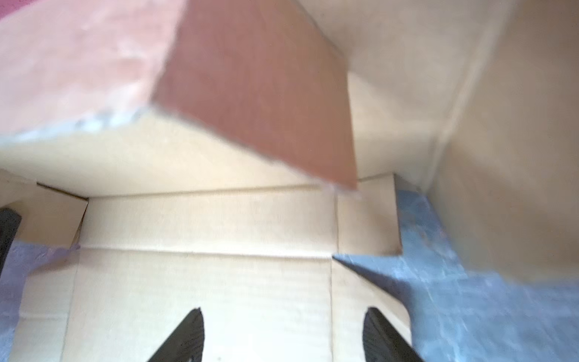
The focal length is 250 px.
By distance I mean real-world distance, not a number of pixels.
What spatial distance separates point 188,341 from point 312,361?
0.124 meters

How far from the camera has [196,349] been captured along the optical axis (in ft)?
0.280

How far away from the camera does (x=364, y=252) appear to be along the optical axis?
17.5 cm

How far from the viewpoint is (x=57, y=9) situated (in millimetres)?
62

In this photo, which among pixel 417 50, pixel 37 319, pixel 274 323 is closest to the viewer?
pixel 417 50

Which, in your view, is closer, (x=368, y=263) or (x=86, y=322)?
(x=368, y=263)

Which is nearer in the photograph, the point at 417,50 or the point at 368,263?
the point at 417,50

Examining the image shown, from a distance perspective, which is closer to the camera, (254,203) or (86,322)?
(254,203)

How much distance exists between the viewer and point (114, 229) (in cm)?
25.0

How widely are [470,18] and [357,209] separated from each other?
0.130 metres

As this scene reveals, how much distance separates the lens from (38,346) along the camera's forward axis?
249 mm

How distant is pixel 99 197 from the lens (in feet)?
0.867

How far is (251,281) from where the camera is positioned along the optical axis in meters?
0.195

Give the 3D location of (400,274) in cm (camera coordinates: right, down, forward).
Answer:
(7.2, 5.7, 16.7)

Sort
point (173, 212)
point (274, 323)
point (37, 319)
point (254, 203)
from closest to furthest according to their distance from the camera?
point (274, 323) < point (254, 203) < point (173, 212) < point (37, 319)

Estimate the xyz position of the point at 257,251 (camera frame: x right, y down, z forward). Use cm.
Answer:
(-2.5, 5.3, 19.9)

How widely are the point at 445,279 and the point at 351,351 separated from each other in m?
0.073

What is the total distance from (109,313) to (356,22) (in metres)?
0.294

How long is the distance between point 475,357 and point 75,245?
358mm

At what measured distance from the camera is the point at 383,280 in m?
0.169

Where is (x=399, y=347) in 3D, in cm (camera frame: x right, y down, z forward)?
(3.2, 4.6, 7.6)

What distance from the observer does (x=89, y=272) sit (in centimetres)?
24.9

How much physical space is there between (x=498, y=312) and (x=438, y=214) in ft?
0.191
